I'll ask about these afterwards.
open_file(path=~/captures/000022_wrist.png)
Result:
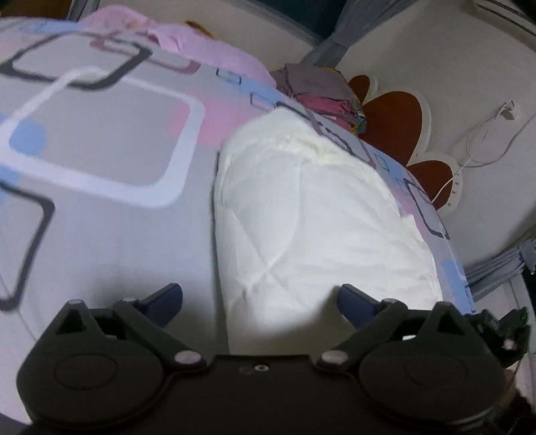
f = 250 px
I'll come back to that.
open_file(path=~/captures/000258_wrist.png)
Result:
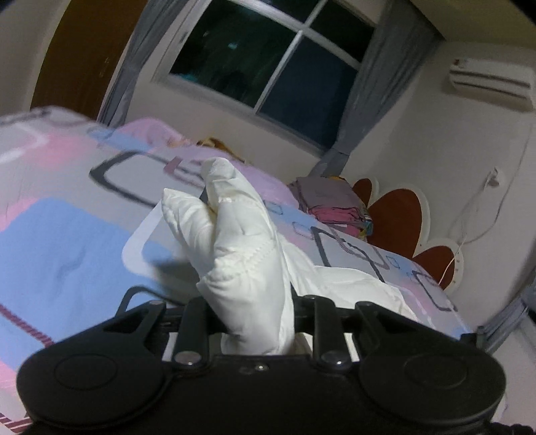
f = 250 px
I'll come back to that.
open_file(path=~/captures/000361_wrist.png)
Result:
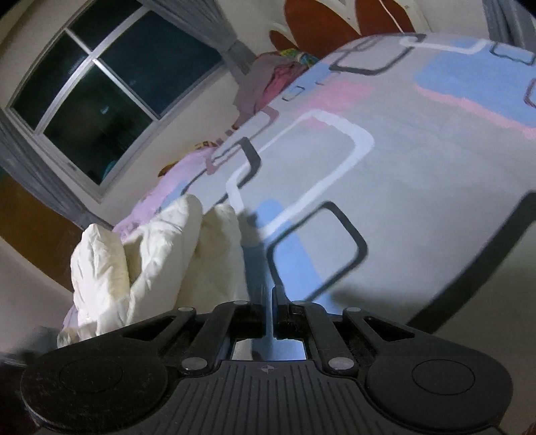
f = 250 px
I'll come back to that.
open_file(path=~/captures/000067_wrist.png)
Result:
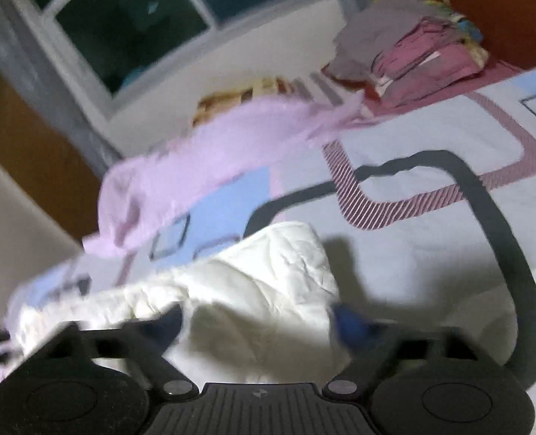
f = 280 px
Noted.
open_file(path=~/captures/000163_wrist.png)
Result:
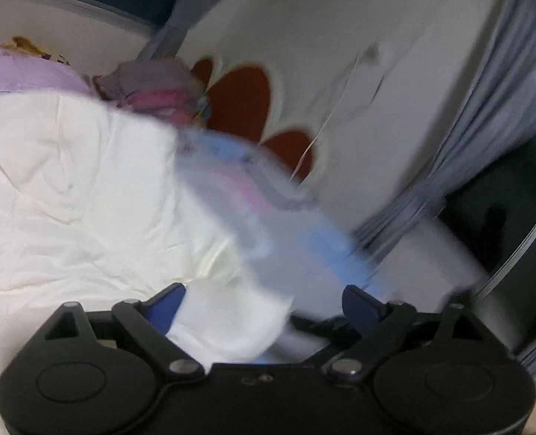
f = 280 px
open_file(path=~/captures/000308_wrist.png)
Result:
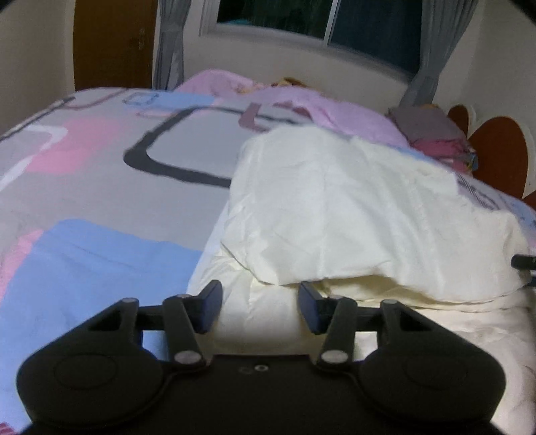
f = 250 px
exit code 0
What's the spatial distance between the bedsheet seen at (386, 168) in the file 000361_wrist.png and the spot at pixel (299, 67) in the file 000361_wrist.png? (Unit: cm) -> approx. 128.7 cm
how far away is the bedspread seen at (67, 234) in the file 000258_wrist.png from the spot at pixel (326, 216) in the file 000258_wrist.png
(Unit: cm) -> approx. 151.0 cm
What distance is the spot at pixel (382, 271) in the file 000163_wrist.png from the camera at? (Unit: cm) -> approx. 100.3 cm
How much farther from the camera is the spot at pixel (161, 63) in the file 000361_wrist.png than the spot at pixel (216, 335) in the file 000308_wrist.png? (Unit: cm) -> 137.9 cm
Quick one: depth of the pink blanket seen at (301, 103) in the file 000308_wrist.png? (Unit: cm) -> approx. 47.0 cm
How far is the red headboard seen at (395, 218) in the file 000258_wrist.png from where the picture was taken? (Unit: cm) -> approx. 164.0 cm
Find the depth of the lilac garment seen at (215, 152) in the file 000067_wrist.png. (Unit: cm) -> approx. 59.3 cm
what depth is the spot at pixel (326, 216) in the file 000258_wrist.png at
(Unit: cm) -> approx. 161.0 cm
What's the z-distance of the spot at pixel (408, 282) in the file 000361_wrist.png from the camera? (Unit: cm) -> approx. 21.9 cm
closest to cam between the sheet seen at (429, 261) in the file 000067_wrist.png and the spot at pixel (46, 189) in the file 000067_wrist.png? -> the sheet seen at (429, 261) in the file 000067_wrist.png
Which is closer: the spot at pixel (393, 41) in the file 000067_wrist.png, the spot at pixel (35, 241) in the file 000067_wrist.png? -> the spot at pixel (393, 41) in the file 000067_wrist.png
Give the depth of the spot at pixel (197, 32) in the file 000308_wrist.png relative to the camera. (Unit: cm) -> approx. 120.2 cm
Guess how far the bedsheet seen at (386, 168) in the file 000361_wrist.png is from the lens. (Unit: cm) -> approx. 31.7 cm
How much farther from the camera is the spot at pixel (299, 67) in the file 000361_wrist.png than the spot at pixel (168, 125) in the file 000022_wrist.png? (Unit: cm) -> 98.1 cm
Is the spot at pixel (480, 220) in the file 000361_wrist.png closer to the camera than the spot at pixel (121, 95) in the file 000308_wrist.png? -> yes
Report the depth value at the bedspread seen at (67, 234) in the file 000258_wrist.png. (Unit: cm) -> approx. 24.7 cm
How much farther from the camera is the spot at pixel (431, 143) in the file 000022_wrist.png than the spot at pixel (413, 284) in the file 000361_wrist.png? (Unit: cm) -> 92.7 cm
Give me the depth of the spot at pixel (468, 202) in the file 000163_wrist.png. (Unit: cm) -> approx. 83.6 cm
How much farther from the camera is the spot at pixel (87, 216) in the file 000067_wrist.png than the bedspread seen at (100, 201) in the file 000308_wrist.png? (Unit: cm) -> 165.2 cm
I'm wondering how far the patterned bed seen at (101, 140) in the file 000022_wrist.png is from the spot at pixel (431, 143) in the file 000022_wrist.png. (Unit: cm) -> approx. 150.1 cm
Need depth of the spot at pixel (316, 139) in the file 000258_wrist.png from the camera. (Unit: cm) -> approx. 200.7 cm
